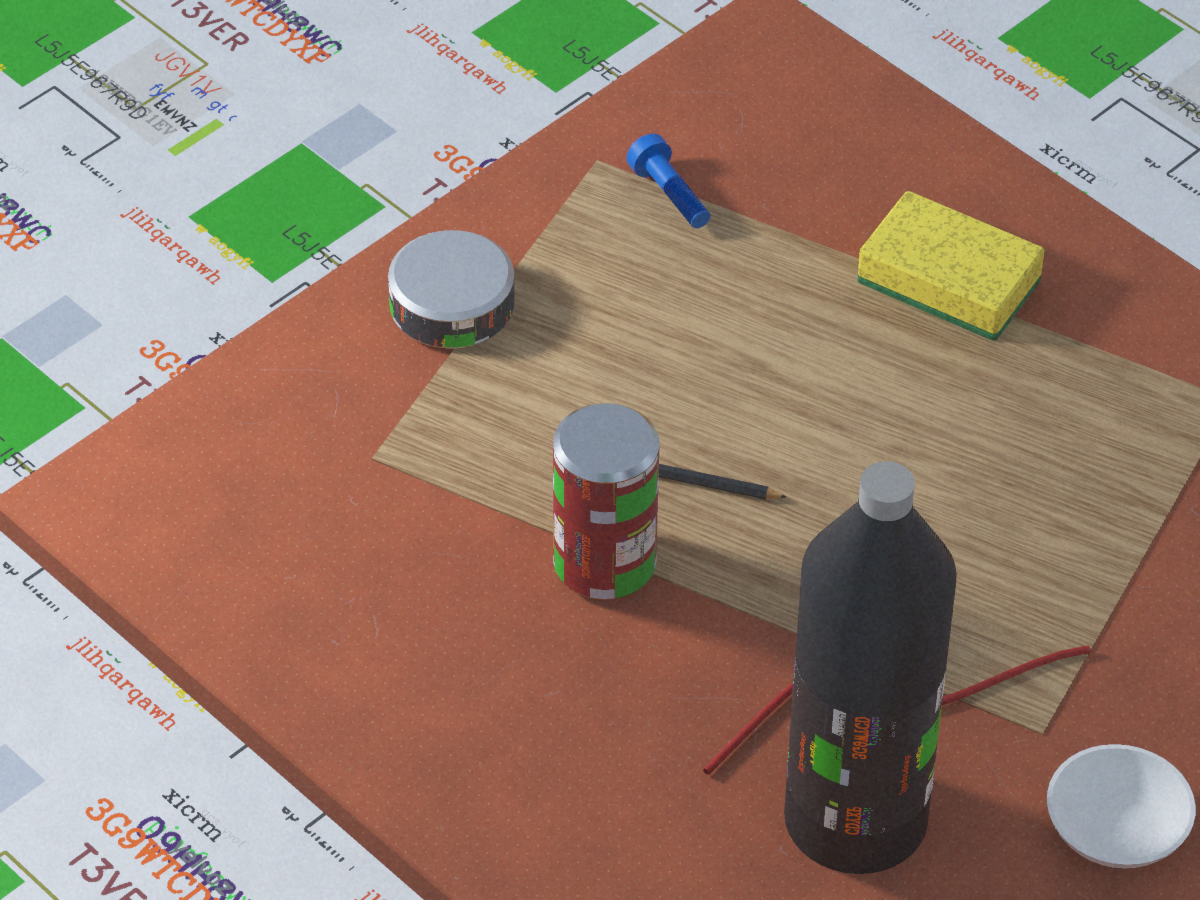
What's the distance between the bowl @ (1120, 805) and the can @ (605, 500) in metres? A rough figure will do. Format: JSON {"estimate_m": 0.4}
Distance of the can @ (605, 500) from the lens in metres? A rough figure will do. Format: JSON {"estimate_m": 2.4}
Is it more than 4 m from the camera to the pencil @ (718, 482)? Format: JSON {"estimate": false}
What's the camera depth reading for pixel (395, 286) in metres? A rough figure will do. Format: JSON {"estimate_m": 2.6}
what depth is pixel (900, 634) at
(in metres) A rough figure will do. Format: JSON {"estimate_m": 2.2}
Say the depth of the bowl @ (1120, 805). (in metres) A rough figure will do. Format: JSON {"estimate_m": 2.4}
